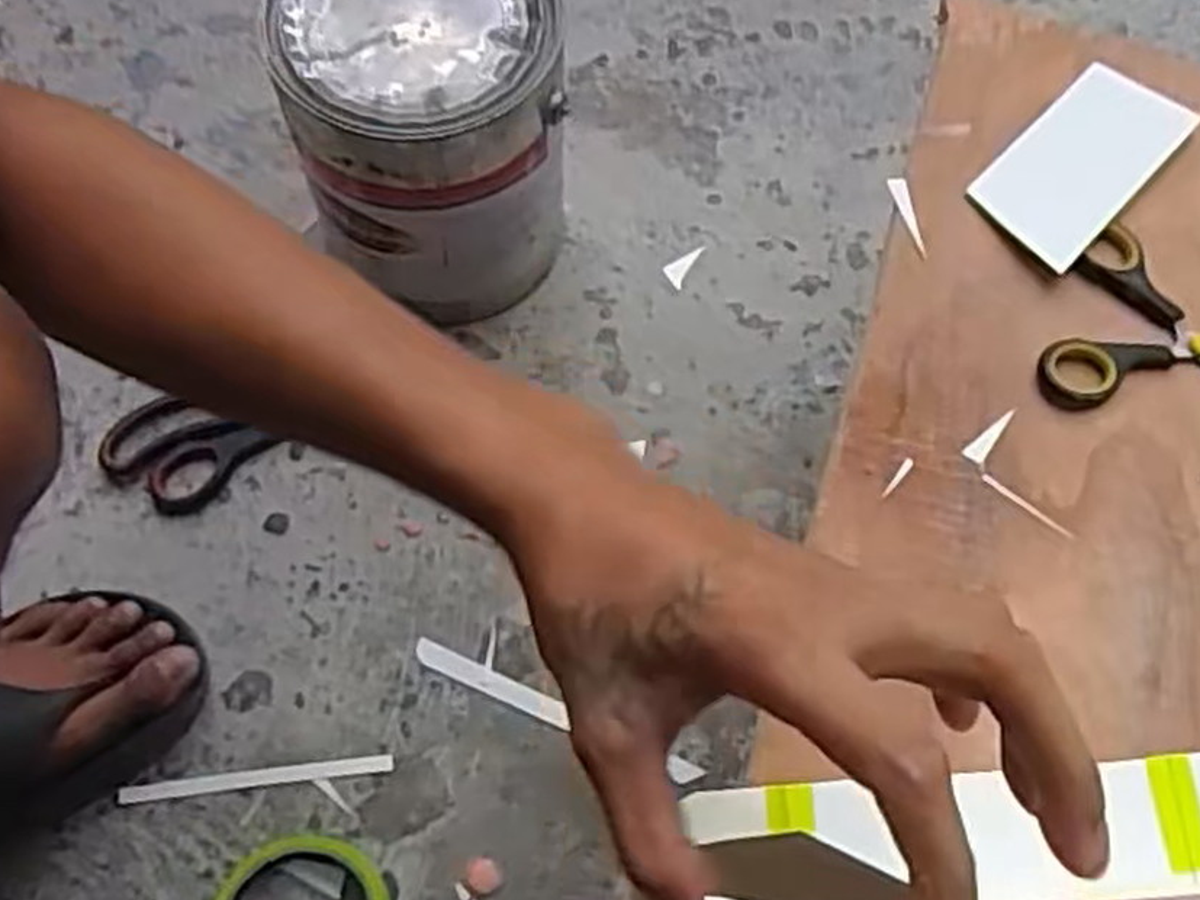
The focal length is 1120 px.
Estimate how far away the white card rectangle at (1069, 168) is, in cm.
53.3
